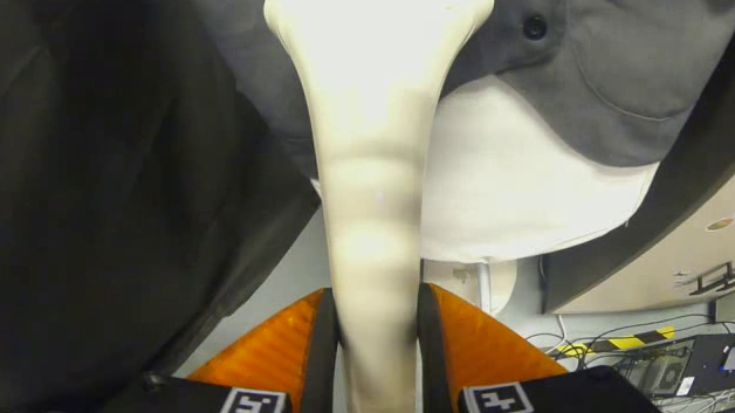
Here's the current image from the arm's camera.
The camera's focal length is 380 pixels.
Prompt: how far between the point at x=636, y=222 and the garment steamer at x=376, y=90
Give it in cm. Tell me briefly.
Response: It comes to 46.5 cm.

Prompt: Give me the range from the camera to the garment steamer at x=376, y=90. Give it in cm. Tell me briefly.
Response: Roughly 12.5 cm.

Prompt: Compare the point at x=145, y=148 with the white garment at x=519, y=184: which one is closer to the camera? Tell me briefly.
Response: The white garment at x=519, y=184, I think.

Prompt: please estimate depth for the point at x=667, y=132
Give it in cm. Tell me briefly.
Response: That's 23.1 cm.

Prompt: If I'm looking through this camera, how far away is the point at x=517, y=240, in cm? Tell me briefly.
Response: 36.7 cm.

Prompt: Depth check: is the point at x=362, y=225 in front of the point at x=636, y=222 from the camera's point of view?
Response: yes

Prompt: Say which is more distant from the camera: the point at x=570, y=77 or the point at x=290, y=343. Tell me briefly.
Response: The point at x=570, y=77.

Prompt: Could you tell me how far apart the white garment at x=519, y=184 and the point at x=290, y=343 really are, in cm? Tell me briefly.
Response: About 25.6 cm.

